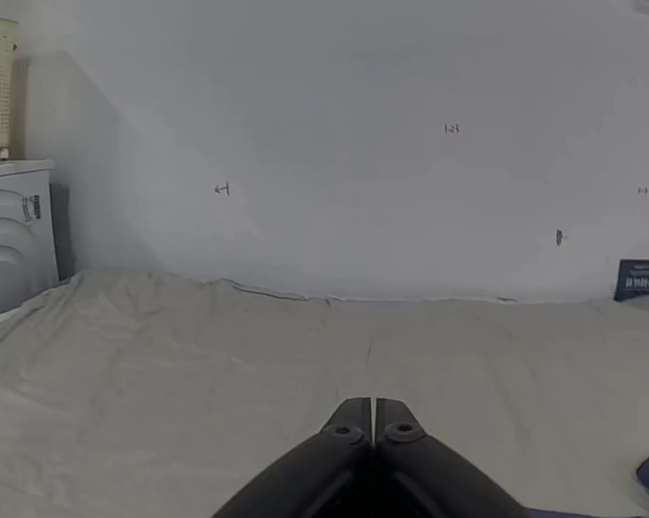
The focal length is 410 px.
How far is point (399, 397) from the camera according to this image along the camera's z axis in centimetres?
62.2

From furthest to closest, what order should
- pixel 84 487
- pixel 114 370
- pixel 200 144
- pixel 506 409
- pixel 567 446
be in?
1. pixel 200 144
2. pixel 114 370
3. pixel 506 409
4. pixel 567 446
5. pixel 84 487

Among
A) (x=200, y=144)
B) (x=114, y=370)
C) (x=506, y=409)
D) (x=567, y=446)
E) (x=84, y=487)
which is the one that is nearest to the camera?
(x=84, y=487)

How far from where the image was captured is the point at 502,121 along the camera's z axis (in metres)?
0.983

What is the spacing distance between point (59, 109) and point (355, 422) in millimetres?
1581

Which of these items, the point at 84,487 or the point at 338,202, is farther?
the point at 338,202

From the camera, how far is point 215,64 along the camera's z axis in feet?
3.546

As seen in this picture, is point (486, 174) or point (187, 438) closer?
point (187, 438)

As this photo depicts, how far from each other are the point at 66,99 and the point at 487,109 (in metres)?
1.389

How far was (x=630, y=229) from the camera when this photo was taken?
0.984 meters

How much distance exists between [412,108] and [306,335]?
0.646 meters

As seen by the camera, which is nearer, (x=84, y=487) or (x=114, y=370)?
(x=84, y=487)

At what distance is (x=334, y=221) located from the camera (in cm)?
113.4

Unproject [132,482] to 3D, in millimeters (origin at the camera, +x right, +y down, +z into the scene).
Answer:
(-237, 272, 420)

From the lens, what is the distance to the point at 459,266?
3.626 feet

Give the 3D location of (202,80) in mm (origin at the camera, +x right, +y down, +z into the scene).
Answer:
(-372, -515, 1099)

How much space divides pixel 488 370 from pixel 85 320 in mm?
840

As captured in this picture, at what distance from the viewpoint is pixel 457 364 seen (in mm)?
716

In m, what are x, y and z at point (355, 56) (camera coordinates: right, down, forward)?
(0.074, -0.547, 1.009)

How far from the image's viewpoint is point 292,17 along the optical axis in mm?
1009

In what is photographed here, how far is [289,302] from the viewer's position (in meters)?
1.028

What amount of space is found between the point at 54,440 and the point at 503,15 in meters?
1.333

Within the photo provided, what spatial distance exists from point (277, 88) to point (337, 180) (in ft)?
1.023
